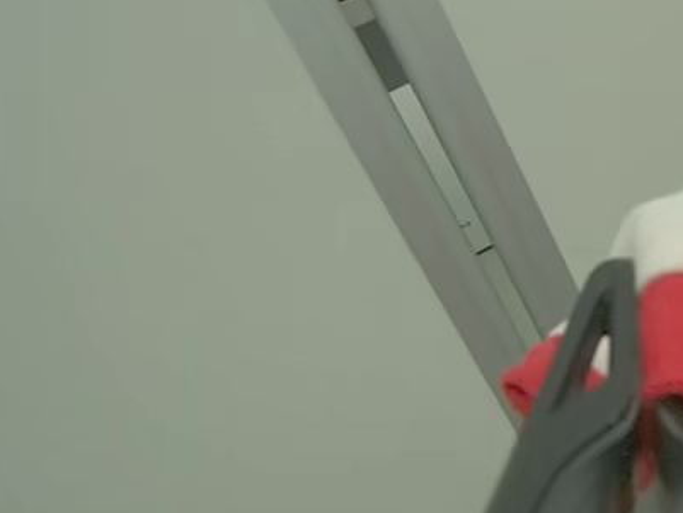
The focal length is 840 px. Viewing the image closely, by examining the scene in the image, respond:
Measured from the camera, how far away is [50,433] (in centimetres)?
51.1

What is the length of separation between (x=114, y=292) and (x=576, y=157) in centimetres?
26.8

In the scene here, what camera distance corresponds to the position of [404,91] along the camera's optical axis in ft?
1.591

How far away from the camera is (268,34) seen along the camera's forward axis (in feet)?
1.552

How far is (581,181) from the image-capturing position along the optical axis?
50.5 centimetres

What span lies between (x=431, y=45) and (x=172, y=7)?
0.132 m

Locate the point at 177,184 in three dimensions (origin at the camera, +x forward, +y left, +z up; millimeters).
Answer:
(486, 81, 39)

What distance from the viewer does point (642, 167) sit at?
19.91 inches

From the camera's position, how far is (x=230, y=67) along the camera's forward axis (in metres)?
0.475

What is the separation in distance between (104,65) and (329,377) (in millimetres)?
205

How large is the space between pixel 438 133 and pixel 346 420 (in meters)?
0.181

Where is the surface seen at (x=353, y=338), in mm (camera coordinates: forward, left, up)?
(515, -8, -48)

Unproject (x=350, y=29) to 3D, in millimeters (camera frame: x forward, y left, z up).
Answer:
(474, -5, 125)

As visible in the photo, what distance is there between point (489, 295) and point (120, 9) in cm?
25.1

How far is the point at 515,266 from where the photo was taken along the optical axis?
1.696 feet

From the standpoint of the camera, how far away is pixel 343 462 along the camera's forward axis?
1.744 ft

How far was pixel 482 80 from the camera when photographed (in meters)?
0.487
